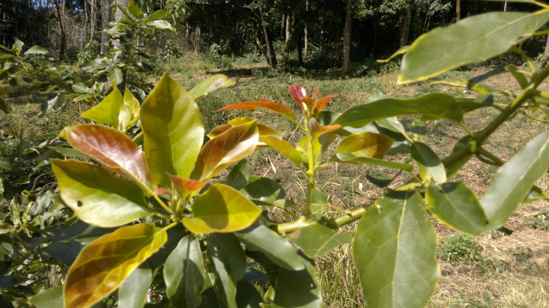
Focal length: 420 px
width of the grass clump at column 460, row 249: 0.32 metres.
